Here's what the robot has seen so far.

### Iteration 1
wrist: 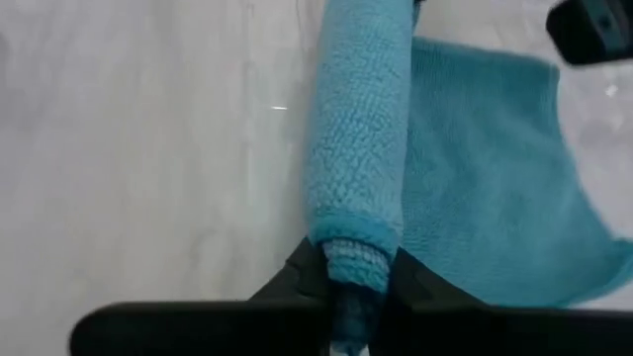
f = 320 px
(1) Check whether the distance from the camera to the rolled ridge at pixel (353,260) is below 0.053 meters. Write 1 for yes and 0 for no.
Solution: 0
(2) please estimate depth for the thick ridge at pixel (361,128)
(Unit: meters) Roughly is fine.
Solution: 0.09 meters
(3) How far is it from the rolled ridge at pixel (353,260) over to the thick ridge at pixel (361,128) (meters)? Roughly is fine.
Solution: 0.04 meters
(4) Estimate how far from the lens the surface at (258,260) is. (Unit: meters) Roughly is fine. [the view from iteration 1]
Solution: 0.12 meters
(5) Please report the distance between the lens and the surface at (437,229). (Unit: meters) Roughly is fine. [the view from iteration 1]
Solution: 0.14 meters

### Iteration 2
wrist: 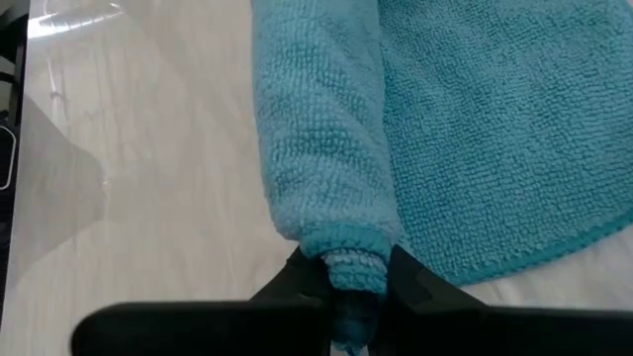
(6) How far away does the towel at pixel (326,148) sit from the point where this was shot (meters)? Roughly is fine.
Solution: 0.09 meters
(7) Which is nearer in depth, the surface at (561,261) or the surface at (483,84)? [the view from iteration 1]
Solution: The surface at (561,261)
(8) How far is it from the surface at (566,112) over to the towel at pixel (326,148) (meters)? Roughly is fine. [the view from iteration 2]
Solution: 0.10 meters
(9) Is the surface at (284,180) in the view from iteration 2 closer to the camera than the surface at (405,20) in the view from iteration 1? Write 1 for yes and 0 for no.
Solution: 1
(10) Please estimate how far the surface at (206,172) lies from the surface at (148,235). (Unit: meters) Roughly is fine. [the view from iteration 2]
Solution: 0.04 meters
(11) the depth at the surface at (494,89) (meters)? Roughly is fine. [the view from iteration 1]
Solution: 0.18 meters
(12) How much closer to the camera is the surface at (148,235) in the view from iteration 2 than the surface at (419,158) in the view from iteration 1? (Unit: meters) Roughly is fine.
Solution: 0.02 meters
